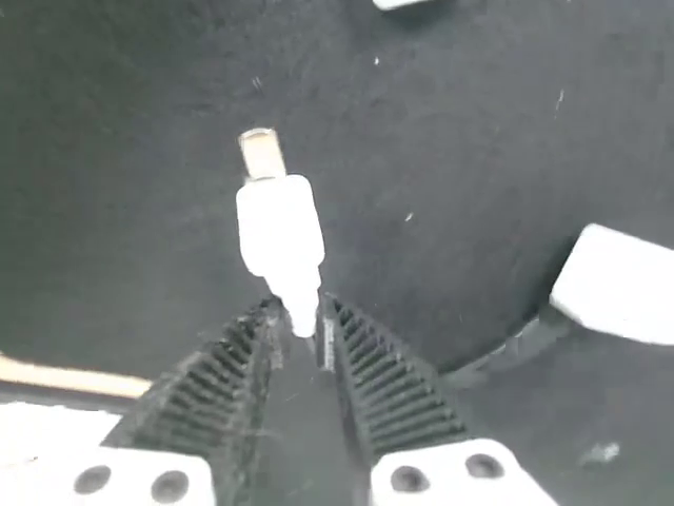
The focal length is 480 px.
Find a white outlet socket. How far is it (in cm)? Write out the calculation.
Pixel: (622, 286)
Edge pixels: (607, 333), (638, 238)
Size in the image = √((638 - 607)² + (333 - 238)²) = 100 px
Real size ≈ 3.8 cm
Depth = focal length × real size / size in the image = 480 × 3.8 / 100 = 18.2 cm
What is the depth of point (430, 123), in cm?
15.7
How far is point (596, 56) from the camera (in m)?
0.154
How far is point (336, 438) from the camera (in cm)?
19.4
